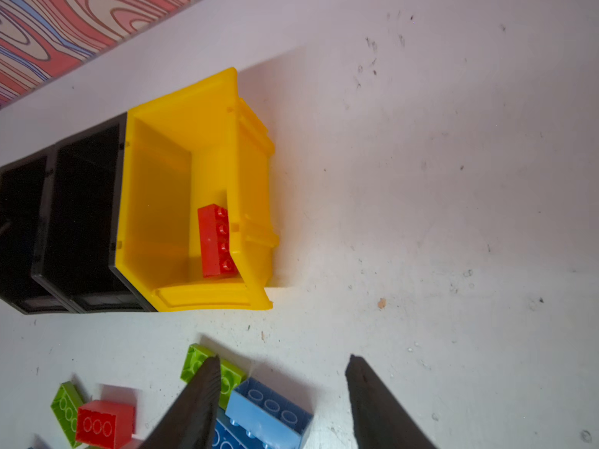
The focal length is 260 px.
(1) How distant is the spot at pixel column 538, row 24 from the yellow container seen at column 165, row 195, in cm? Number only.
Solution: 34.2
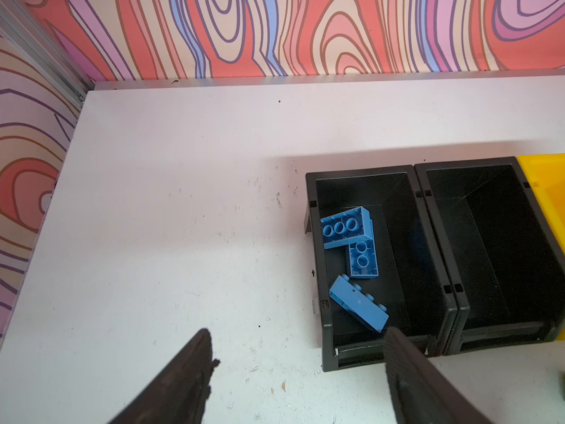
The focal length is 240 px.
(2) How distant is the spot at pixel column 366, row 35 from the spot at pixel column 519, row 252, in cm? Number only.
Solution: 36.4
